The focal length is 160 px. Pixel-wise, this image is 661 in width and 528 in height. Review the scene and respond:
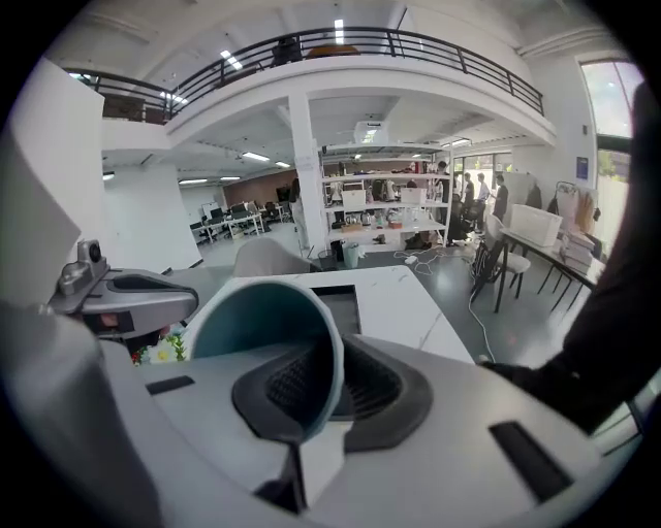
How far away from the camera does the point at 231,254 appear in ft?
12.27

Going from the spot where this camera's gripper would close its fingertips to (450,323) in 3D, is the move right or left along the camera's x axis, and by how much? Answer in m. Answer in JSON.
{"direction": "right", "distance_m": 0.985}

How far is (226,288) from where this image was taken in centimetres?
51.1

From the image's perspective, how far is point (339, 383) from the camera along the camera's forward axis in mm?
70

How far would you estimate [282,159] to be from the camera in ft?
15.64

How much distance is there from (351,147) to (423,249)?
189.2 cm

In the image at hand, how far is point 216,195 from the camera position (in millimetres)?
5743

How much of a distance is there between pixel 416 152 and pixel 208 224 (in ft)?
22.29

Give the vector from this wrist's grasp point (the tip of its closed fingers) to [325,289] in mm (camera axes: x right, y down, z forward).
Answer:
(-18, 34, 319)

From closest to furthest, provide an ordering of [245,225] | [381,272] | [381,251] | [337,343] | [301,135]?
1. [337,343]
2. [381,272]
3. [301,135]
4. [381,251]
5. [245,225]

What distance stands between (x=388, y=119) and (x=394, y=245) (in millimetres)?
2629

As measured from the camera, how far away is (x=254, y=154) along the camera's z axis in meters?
3.31

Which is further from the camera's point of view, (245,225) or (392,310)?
(245,225)

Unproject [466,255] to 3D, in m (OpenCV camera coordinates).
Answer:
(2.110, -0.047, 2.061)

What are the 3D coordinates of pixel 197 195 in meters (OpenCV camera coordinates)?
(-5.669, -2.602, 4.928)

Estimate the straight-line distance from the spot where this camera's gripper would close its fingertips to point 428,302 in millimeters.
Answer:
362

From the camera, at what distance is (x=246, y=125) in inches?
90.68

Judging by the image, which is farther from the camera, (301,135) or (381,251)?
(381,251)

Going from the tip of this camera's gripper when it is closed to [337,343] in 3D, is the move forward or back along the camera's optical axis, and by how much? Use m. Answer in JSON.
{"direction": "back", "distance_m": 0.033}

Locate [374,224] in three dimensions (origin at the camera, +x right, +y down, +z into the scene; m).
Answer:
(0.670, -0.577, 2.561)

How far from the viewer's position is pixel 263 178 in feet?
17.65

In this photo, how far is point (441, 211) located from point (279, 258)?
2942 mm

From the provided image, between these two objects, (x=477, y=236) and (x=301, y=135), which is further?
(x=477, y=236)

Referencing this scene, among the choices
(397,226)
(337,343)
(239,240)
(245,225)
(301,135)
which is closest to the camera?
(337,343)

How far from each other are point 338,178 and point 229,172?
5511 mm

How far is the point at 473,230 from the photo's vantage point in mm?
2916

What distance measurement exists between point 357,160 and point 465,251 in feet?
17.11
